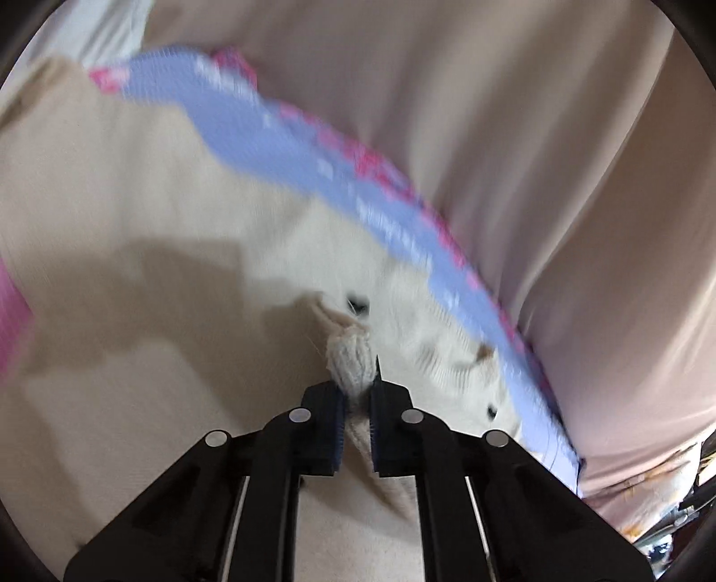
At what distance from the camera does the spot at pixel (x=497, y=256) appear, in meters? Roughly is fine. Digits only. 0.40
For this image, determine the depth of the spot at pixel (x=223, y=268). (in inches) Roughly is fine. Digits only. 6
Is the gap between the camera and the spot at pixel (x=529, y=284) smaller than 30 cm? No
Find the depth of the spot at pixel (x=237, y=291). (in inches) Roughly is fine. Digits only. 6
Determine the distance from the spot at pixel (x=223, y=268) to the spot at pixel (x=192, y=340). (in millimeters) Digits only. 50
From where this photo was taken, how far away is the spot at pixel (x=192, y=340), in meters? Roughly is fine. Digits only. 0.13
